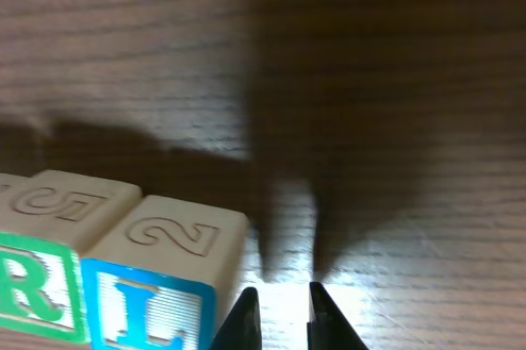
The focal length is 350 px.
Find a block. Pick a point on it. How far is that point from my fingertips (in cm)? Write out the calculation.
Where the fingertips would meet: pixel (273, 316), depth ≈ 9.5 cm
Block: pixel (18, 243), depth ≈ 7.4 cm
Forward = object depth - fingertip depth = 7.4 - 9.5 = -2.1 cm
Right of the fingertips ≈ -5.5 cm
Down from the fingertips ≈ -2.3 cm
Distance = √(forward² + right² + down²) = √((-2.1)² + (-5.5)² + (-2.3)²) = 6.3 cm
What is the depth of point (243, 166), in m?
0.091
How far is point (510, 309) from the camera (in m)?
0.097
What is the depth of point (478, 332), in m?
0.102
